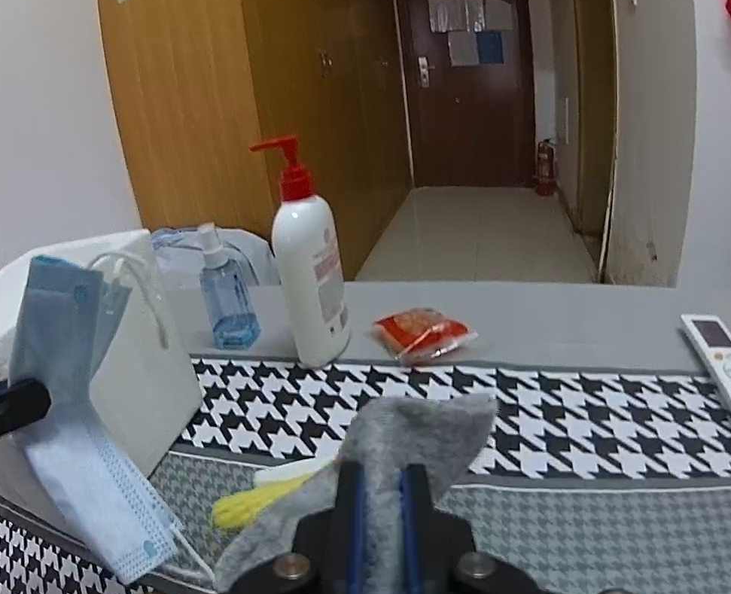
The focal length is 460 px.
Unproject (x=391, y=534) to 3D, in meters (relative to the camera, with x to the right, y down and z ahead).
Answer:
(0.005, 0.051, 0.090)

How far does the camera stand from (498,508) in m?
0.250

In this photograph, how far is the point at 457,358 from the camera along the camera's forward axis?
39.5 centimetres

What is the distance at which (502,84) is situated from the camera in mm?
3295

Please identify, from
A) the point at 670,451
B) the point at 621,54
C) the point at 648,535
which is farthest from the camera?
the point at 621,54

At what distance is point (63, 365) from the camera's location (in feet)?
0.566

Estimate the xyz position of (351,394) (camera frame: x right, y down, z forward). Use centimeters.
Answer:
(-1.2, 7.9, 37.2)

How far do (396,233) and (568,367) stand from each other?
2.587 metres

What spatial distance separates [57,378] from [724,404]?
0.453 metres

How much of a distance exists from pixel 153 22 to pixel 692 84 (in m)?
1.641

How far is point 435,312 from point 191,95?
1333 millimetres

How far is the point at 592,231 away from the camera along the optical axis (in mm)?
2598

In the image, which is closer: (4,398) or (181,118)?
(4,398)

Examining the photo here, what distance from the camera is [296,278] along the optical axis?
372 mm

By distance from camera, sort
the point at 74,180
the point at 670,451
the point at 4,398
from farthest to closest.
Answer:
the point at 74,180, the point at 670,451, the point at 4,398

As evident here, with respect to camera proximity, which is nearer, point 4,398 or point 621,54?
point 4,398

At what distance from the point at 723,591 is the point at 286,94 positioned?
172.0 cm

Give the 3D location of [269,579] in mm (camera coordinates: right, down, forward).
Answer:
(-17, 47, 66)

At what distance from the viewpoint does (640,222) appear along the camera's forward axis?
1.475 m

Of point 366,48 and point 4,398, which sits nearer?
point 4,398

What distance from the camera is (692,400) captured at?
300mm

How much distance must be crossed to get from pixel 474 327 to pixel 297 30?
163.0 cm

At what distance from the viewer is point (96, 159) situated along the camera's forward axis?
1387 mm
